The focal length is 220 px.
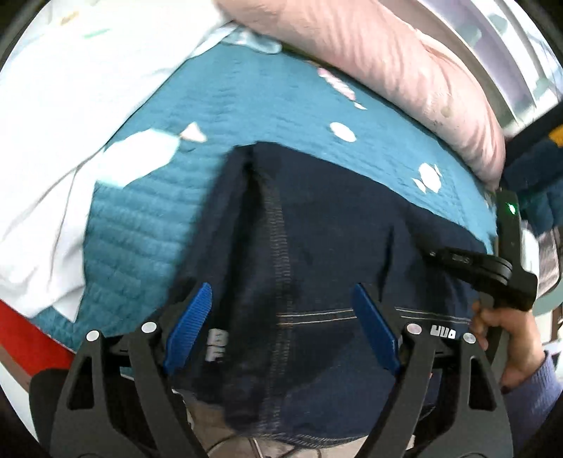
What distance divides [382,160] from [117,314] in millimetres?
357

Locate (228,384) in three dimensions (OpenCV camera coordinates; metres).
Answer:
(-0.036, 0.106, 0.114)

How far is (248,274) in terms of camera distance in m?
0.141

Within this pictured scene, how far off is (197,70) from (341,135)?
0.236 metres

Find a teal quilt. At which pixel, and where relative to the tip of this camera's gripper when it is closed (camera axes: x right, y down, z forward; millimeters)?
(246, 105), offset (-44, -185, 104)

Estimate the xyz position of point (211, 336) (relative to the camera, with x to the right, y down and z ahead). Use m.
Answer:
(-0.048, 0.073, 0.128)

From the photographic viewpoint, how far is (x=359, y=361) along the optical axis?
0.135 m

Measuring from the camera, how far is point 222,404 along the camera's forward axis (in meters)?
0.107

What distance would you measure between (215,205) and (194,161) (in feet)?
0.207

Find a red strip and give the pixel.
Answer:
[28,334]

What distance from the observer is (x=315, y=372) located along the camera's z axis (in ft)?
0.410

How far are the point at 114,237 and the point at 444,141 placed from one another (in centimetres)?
71.3

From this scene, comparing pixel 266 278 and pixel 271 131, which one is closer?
pixel 266 278

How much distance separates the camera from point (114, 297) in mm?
118

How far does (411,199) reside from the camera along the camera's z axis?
27.7cm

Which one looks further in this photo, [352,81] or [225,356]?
[352,81]

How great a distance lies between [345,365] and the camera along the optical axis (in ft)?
0.431

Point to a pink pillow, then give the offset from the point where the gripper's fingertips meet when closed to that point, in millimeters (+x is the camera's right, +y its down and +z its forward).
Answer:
(387, 70), offset (210, -348, 176)

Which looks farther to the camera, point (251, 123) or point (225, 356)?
point (251, 123)

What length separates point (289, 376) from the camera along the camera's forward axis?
120 millimetres
